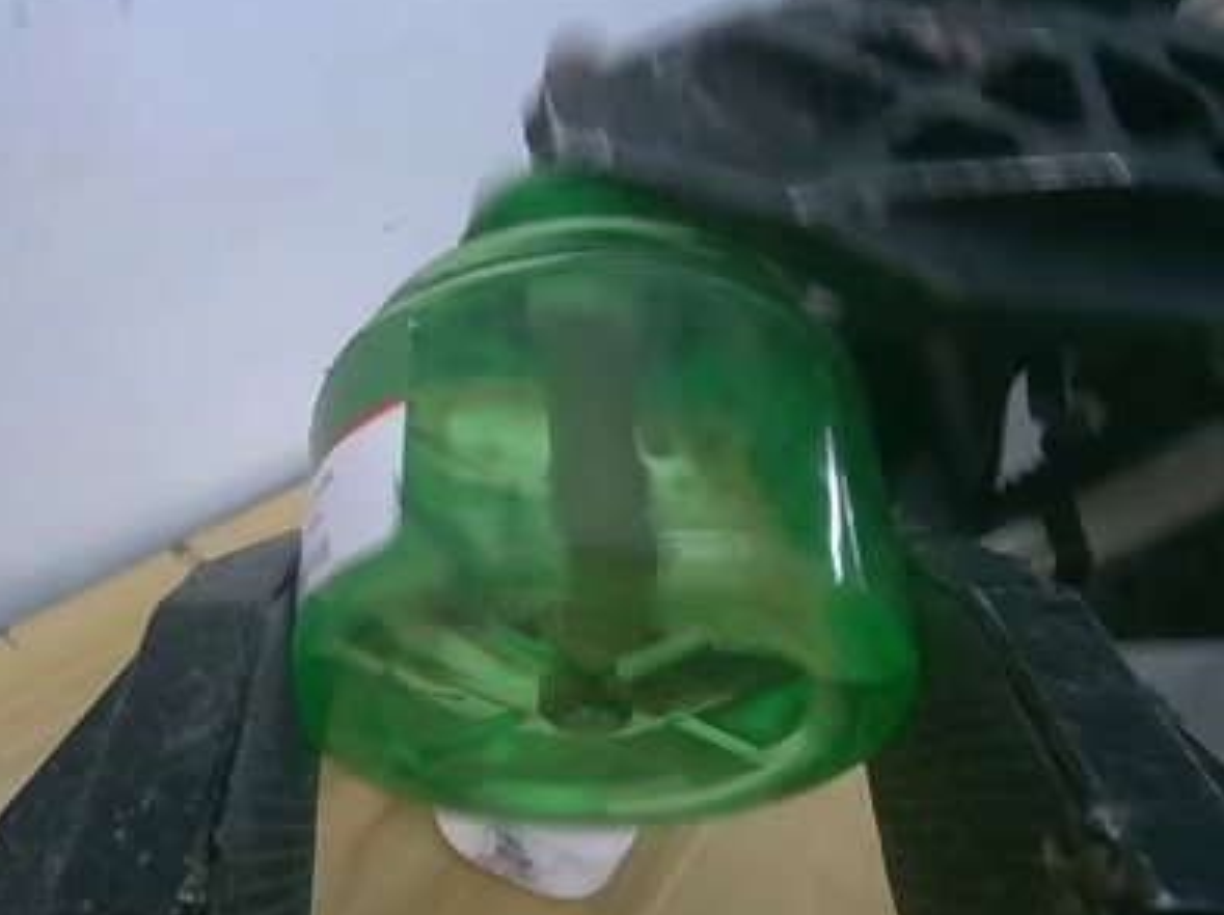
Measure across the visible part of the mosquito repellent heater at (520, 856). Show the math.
True span ≈ 4.5 cm
Opposite edges: (456, 851), (617, 866)
Apparent span = √((617 − 456)² + (866 − 851)²) = 162 px
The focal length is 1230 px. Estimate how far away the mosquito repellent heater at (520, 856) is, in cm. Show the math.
Depth = focal length × true span ÷ apparent span = 1230 × 4.5 ÷ 162 = 34.2 cm
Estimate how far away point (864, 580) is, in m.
0.07
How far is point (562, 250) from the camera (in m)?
0.09
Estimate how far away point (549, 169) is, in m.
0.09
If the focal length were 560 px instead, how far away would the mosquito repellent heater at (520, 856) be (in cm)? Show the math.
Depth = focal length × true span ÷ apparent span = 560 × 4.5 ÷ 162 = 15.6 cm
